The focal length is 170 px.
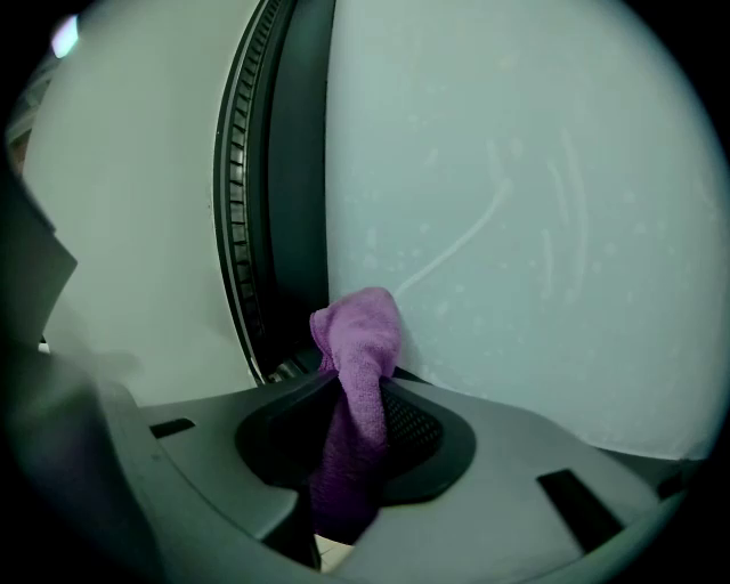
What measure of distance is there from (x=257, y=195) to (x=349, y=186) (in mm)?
70

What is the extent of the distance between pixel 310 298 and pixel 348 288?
0.042 metres

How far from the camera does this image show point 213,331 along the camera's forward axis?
0.176 meters

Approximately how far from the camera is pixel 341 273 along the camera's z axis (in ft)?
0.510

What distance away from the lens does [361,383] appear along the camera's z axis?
0.095 metres

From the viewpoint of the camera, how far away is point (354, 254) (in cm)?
13.8

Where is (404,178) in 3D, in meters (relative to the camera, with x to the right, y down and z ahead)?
(0.024, -0.068, 0.093)

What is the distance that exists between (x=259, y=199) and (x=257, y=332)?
0.368 ft

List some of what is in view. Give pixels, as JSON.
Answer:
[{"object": "cloth", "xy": [363, 332]}]

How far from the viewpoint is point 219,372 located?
19.0 centimetres

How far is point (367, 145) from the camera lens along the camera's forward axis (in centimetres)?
10.2

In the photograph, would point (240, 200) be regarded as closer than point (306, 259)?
Yes

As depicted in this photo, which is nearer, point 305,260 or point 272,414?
point 272,414

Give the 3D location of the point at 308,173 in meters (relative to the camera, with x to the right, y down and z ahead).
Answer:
(-0.050, -0.101, 0.130)

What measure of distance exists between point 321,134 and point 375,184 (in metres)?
0.087

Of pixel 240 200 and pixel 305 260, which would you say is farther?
pixel 305 260

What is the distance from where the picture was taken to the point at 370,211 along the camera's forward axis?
11.7 centimetres

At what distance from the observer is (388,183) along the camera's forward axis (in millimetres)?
101
